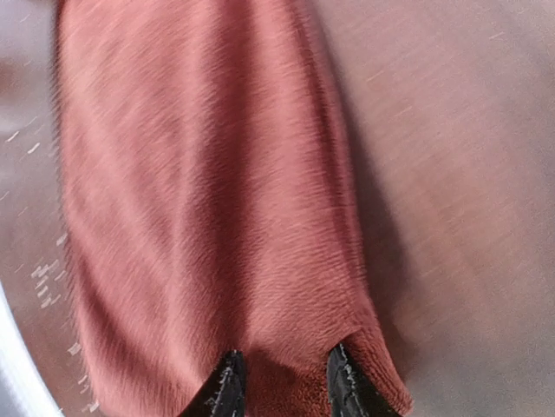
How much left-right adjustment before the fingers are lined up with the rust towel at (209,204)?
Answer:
Probably 2.8 cm left.
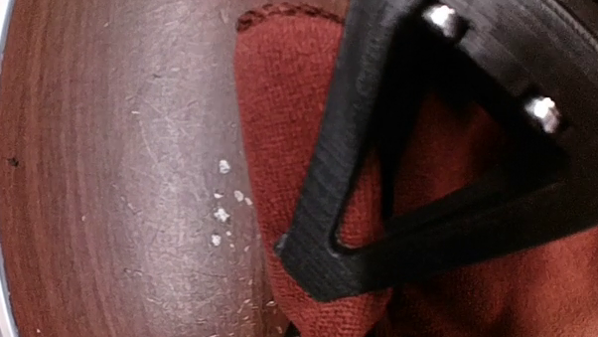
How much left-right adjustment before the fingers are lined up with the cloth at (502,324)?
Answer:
Probably 6.1 cm right.
